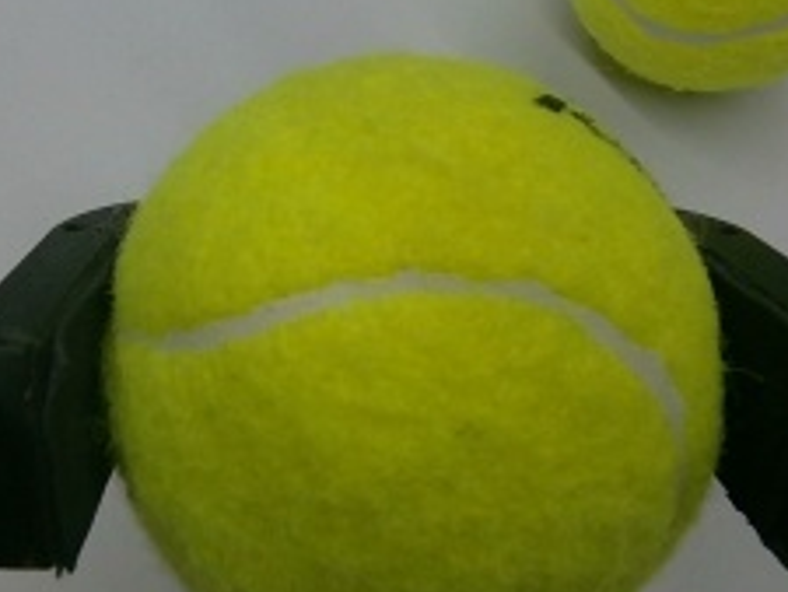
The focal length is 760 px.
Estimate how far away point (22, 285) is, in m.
0.077
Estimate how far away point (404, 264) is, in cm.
6.1
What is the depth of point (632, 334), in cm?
6.3
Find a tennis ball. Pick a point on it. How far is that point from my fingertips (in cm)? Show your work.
Where the fingertips would meet: at (388, 253), depth ≈ 11.2 cm
Tennis ball: at (415, 366), depth ≈ 5.9 cm
Forward = object depth - fingertip depth = 5.9 - 11.2 = -5.3 cm
Right of the fingertips ≈ -0.2 cm
Down from the fingertips ≈ 0.6 cm
Distance = √(forward² + right² + down²) = √((-5.3)² + (-0.2)² + 0.6²) = 5.3 cm
